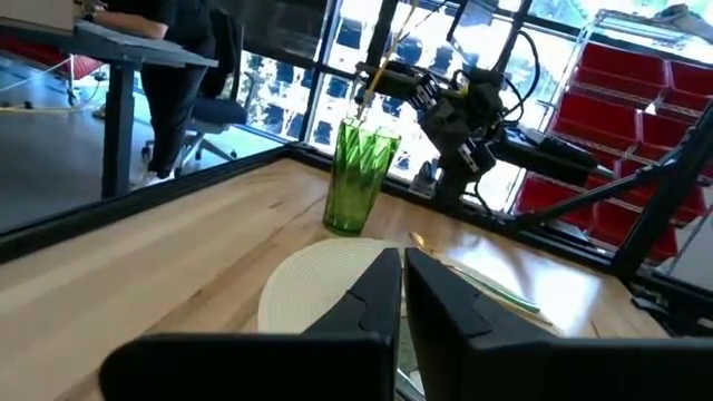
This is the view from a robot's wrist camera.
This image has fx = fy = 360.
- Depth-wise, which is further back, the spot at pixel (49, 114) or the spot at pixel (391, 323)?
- The spot at pixel (49, 114).
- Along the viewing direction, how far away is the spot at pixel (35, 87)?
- Approx. 11.1 ft.
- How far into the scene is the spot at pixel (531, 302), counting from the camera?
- Approx. 1.7 ft.
